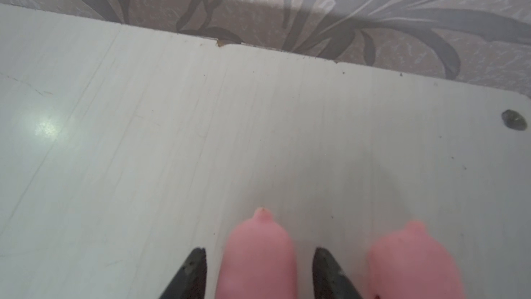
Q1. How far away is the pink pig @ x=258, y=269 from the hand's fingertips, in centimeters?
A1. 1.0

